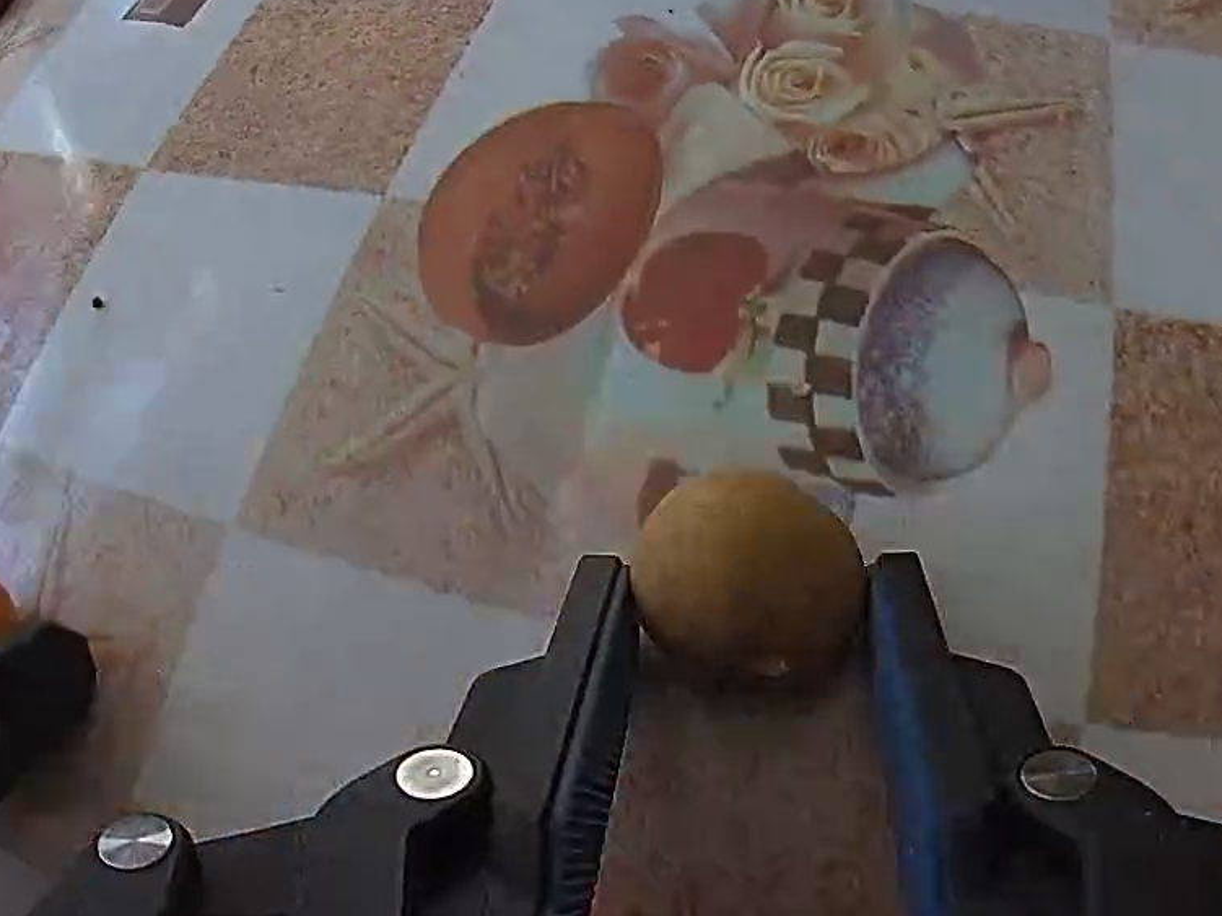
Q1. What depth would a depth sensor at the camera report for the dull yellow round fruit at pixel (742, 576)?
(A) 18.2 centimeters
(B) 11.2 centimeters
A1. (B)

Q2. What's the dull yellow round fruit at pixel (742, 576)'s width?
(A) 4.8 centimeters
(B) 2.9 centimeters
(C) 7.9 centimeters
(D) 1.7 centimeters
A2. (B)

